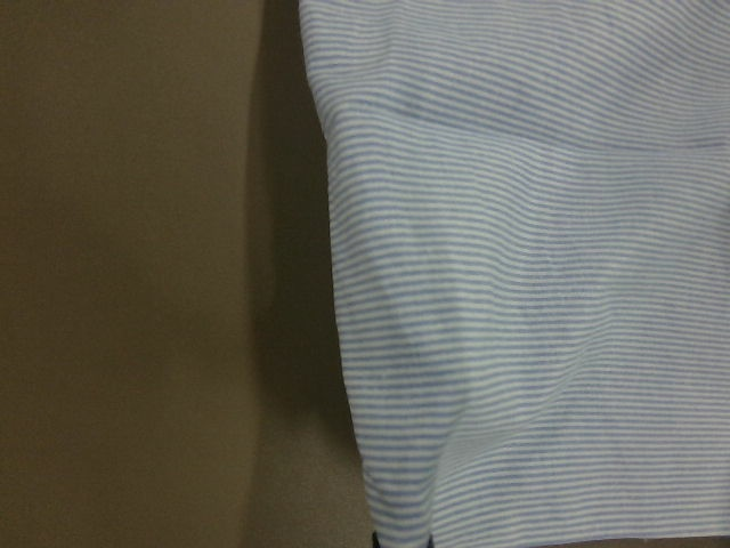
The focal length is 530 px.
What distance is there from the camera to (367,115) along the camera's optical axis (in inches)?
6.07

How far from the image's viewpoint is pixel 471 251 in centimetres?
16.0

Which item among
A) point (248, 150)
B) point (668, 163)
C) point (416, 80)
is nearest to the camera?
point (416, 80)

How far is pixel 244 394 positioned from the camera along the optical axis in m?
0.186

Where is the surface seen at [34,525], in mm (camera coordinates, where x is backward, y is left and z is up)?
(-174, 109, -82)

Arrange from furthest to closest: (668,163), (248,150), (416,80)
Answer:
(668,163) → (248,150) → (416,80)

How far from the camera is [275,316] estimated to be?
0.614 ft

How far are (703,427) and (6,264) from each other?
26.2 centimetres

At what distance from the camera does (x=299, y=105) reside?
0.614ft

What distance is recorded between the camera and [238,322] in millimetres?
185

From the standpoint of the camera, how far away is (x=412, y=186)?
15.5 cm

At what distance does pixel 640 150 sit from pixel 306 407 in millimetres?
161

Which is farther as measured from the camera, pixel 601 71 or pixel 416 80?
pixel 601 71

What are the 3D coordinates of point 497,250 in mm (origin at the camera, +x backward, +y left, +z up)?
(-170, -42, 8)

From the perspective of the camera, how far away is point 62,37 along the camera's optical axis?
170 millimetres

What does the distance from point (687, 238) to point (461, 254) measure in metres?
0.112

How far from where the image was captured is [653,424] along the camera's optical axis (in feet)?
0.671

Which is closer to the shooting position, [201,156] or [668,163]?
[201,156]

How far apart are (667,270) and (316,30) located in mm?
159

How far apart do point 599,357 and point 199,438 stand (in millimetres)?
149

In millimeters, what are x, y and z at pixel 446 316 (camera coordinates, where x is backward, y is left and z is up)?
(-149, -23, -11)

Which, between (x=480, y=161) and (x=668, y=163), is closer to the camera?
(x=480, y=161)

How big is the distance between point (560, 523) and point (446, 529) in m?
0.046
